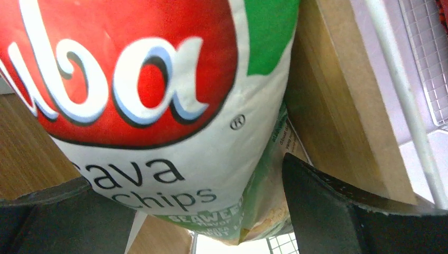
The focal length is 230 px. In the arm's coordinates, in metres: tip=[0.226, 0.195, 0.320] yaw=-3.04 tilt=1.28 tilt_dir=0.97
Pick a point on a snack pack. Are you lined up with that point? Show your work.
Snack pack: pixel (147, 79)
Spot straight below the gripper: (291, 121)
Error right in the picture ≈ -0.043 m
Error up in the picture ≈ 0.089 m
Picture right, in the arm's axes = (cos(yaw), sin(yaw)) = (cos(-3.04), sin(-3.04)) = (-0.995, -0.101)
Picture up, in the arm's axes = (-sin(yaw), cos(yaw)) = (0.101, -0.995)
Move = error right × picture right + error up × picture up = -0.043 × (-0.995, -0.101) + 0.089 × (0.101, -0.995) = (0.052, -0.084) m
Target = tip + move = (0.226, 0.195) + (0.052, -0.084) = (0.278, 0.111) m
Length of the move = √(0.052² + (-0.084)²) = 0.099 m
Lined up (within 0.02 m)? 0.099 ≥ 0.02, so no
